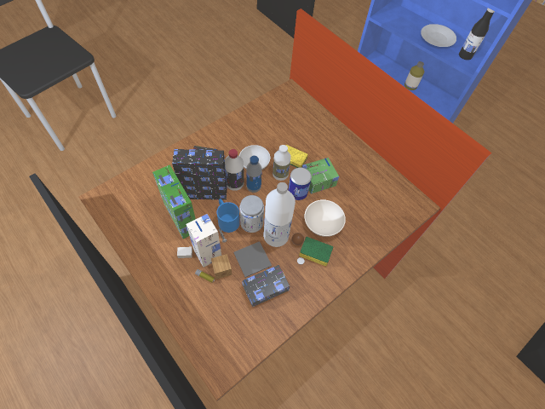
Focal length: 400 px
[request] What is the direct line distance between the block at (221, 266) and point (168, 137)? Reply in plain English.
[reply] About 1.49 m.
[request] What is the direct line distance between the box at (201, 173) and the tile at (252, 259)? Reply in plain English.
[reply] About 0.33 m.
[request] What is the direct line distance between point (380, 225) and point (303, 154)? Reply in plain English.
[reply] About 0.39 m.
[request] What is the direct line distance between point (172, 137) and point (338, 118)? Reply in plain English.
[reply] About 1.25 m.
